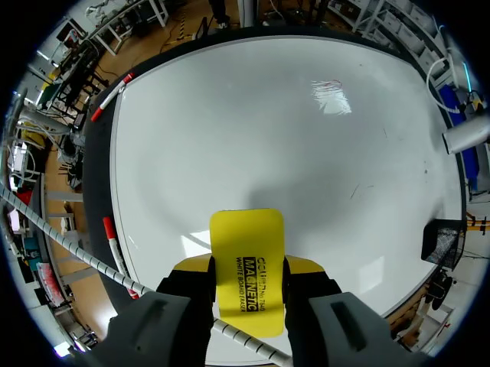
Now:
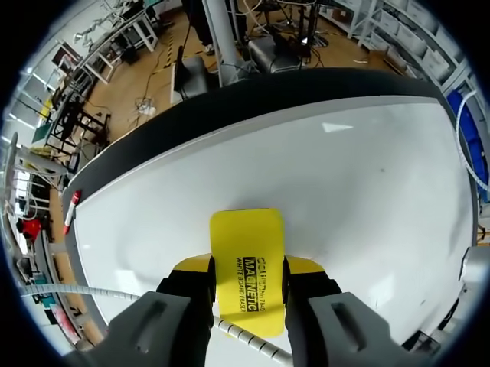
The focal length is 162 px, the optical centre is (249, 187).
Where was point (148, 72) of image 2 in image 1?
[160, 44]
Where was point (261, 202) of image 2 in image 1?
[302, 57]
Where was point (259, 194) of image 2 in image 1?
[300, 54]
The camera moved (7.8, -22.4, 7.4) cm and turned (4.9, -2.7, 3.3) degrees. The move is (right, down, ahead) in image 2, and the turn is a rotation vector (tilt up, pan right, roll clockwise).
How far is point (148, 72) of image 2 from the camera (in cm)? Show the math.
Same point in image 1: (160, 44)
Lens distortion: too large to triangulate
Depth by eye ≈ 131.3 cm
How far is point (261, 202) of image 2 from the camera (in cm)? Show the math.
Same point in image 1: (302, 57)
Lens distortion: too large to triangulate
Depth by eye ≈ 13.9 cm
